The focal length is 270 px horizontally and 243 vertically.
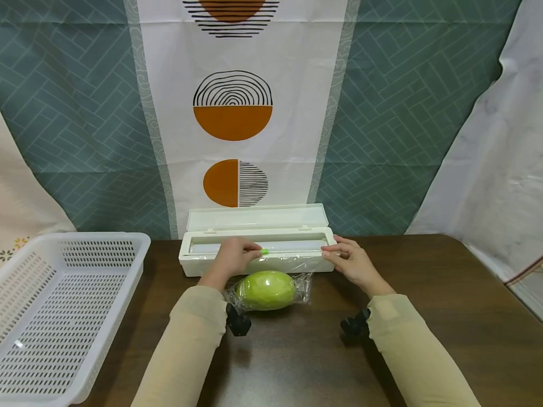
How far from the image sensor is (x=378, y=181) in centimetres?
64.2

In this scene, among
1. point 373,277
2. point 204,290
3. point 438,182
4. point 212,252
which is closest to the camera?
point 204,290

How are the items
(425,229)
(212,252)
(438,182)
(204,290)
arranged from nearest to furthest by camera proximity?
(204,290) < (212,252) < (438,182) < (425,229)

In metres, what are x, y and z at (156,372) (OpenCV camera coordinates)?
(-0.136, 0.222, 0.304)

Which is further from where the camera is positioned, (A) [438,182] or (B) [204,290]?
(A) [438,182]

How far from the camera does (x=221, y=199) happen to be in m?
0.66

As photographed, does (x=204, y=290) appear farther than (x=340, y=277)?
No

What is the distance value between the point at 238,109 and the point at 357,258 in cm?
38.9

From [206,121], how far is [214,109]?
32 mm

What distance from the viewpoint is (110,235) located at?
557 mm

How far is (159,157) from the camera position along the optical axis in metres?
0.54

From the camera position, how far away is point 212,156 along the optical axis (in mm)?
577

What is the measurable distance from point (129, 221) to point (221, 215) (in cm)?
24.6

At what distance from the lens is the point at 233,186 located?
0.63 meters

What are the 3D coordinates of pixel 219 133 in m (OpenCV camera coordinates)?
(-0.107, -0.159, 0.540)

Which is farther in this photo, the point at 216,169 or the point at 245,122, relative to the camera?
the point at 216,169

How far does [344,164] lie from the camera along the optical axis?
0.62m

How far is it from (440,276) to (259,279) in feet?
1.32

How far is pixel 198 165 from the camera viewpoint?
590mm

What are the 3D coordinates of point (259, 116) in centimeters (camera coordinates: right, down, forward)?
(-2.4, -19.0, 52.6)

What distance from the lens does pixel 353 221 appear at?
714 millimetres

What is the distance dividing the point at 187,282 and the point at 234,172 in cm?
29.7

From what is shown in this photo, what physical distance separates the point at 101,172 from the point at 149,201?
14.2cm
